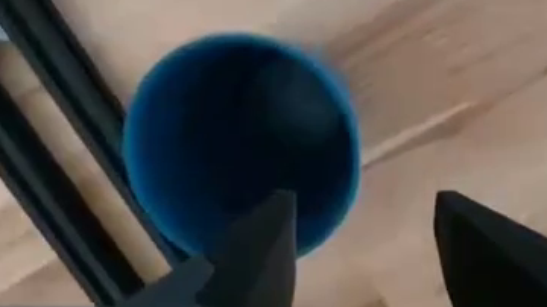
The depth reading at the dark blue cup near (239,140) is 25.8 centimeters.
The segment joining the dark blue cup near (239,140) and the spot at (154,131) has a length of 7.8 centimeters.
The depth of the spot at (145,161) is 17.8 centimeters.
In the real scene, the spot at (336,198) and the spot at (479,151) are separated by 10.1 centimeters, point to point.
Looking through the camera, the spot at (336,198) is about 18.4 centimeters away.
